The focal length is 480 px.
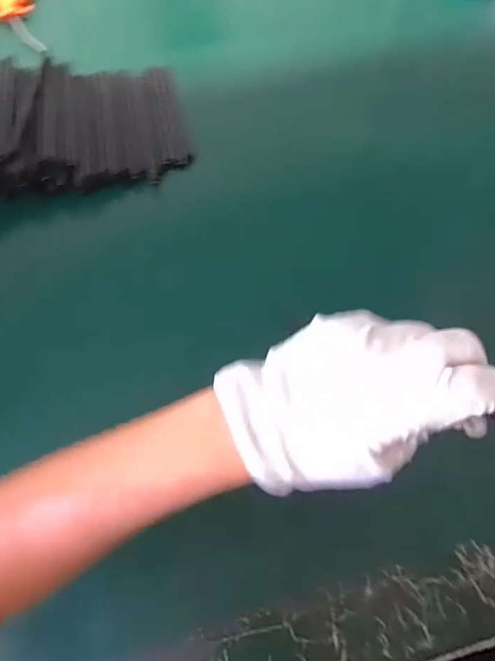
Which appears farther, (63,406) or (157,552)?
(63,406)

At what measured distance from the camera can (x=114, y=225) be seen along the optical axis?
679 mm

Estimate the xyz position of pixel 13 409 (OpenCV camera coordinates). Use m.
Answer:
(-0.282, 0.093, 0.567)

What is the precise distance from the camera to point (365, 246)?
768mm

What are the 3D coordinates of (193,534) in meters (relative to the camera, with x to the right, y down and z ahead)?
(-0.048, 0.170, 0.424)

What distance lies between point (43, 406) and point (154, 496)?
41.6cm

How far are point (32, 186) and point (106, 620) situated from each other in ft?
1.293

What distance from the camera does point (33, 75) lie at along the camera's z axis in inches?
19.99

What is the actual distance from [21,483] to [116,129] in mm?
390

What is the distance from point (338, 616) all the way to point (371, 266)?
536mm

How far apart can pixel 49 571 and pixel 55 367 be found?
0.421 metres

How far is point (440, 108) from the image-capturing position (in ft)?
2.201

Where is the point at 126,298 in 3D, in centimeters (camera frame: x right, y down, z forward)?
(-18.0, -4.9, 69.7)

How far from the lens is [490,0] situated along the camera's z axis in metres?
0.630

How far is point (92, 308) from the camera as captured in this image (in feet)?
2.153

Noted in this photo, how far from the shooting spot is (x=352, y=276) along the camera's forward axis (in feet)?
2.568

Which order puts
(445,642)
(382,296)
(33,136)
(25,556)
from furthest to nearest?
1. (382,296)
2. (33,136)
3. (445,642)
4. (25,556)

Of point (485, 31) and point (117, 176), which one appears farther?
point (485, 31)

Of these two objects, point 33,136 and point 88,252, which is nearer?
point 33,136

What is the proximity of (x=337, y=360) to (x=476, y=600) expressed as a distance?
0.704 ft

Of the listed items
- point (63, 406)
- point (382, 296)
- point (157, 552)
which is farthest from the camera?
point (382, 296)

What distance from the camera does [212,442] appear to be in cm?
24.6

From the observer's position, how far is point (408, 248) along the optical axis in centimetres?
73.7
